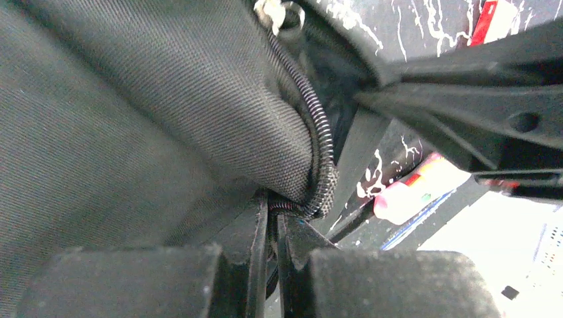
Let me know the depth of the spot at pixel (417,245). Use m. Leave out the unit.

0.419

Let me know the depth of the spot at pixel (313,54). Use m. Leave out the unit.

0.152

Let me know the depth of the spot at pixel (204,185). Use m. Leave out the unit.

0.165

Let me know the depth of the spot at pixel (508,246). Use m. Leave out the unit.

0.590

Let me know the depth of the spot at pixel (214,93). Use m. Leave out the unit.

0.107

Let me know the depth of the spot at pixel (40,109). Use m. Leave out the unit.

0.121

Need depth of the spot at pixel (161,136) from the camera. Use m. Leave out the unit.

0.146

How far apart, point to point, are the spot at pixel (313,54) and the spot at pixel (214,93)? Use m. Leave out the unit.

0.069

